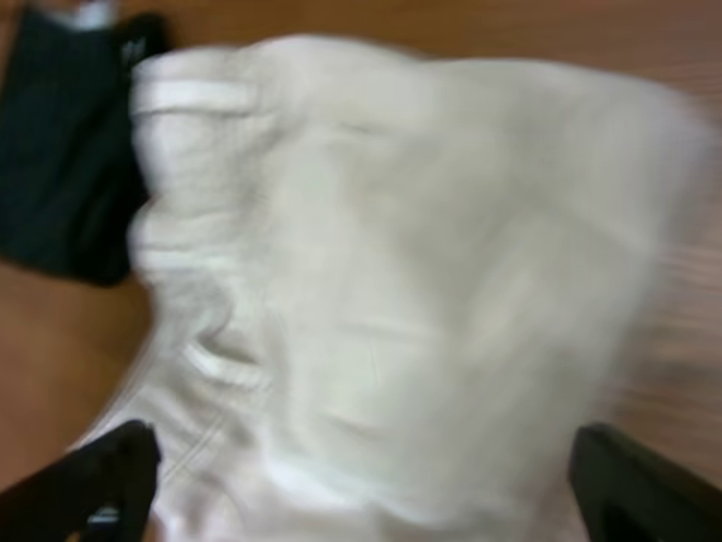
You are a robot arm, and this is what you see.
Tell me how far into the scene the spot at (674, 342) sits, measured from the camera. Use inches. Round it.
It's roughly 9 inches from the lens.
What's the range from the camera to the spot at (72, 422)? Use inches. Round it.
It's 18 inches away.
How far does the camera sit from the spot at (14, 268)? Use inches. Round it.
Around 22 inches.
Tell me how much more distant the spot at (115, 139) is than the spot at (136, 475). Use inches. Round it.
13 inches behind.
What's the straight distance from the spot at (14, 268) over to the spot at (579, 374)? Use inches. Round it.
24 inches
What depth does the camera see the spot at (32, 204) at? Use inches. Round it.
Approximately 19 inches.
